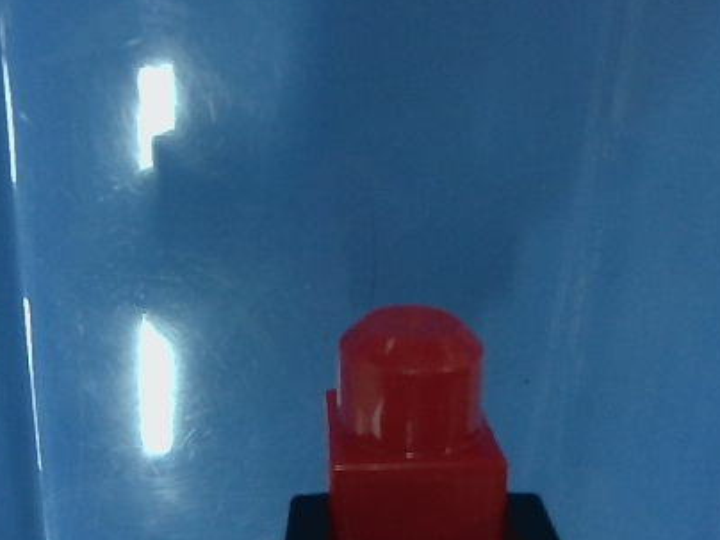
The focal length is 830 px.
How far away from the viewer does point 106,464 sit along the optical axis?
0.730ft

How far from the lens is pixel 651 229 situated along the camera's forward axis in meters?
0.22

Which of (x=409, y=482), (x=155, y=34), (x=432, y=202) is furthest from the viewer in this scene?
(x=432, y=202)

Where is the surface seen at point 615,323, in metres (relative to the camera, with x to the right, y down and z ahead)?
(0.069, 0.014, 0.226)

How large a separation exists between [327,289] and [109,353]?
0.06m

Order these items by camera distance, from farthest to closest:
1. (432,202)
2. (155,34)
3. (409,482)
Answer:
(432,202)
(155,34)
(409,482)

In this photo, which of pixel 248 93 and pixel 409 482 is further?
pixel 248 93

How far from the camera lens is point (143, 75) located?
18.8cm

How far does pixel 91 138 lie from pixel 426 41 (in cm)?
8.2

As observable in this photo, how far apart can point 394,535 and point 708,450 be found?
0.456ft

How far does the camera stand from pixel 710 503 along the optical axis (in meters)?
0.25

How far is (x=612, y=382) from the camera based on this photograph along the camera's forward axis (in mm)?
232

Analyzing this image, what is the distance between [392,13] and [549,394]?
0.368ft

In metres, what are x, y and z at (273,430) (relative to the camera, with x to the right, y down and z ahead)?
(-0.023, 0.043, 0.225)

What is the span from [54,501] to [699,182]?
191 millimetres

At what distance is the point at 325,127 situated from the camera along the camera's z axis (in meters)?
0.20

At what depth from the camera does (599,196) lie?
0.696 feet

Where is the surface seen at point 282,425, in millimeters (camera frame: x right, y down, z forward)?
(-21, 42, 225)

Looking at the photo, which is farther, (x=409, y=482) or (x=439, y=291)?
(x=439, y=291)

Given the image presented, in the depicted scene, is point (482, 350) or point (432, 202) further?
point (432, 202)

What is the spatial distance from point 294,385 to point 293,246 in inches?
1.55

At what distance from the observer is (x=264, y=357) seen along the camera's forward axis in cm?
21.7

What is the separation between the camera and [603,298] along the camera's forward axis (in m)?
0.22
